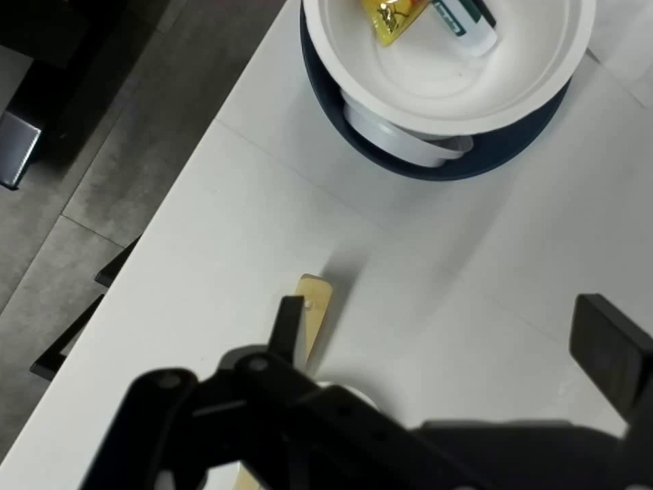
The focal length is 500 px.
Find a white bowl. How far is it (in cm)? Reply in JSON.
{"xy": [443, 92], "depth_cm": 31.7}
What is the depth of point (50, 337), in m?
1.220
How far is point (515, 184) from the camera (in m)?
0.395
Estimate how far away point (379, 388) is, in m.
0.412
